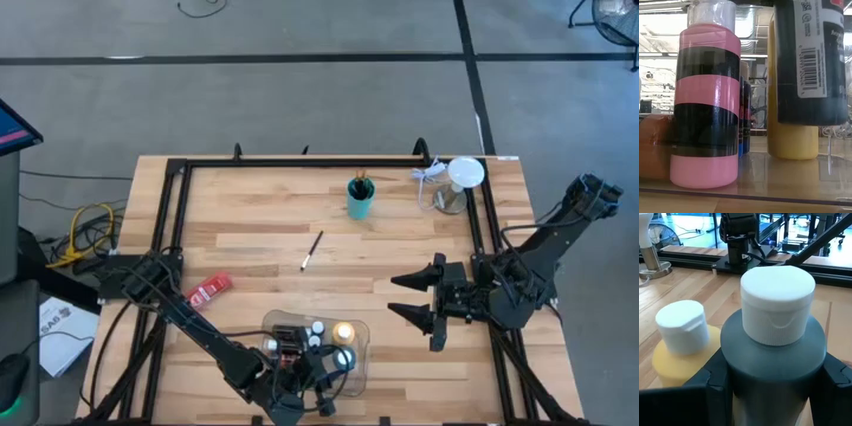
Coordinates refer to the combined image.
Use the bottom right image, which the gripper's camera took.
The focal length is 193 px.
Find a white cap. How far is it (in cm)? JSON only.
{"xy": [777, 302], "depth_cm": 6.1}
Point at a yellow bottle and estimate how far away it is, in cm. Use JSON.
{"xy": [680, 352], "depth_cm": 11.3}
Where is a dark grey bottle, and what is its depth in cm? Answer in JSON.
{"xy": [772, 355], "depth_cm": 7.2}
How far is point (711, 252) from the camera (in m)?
0.71
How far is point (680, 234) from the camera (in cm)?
380.6
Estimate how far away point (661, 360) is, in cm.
11.6
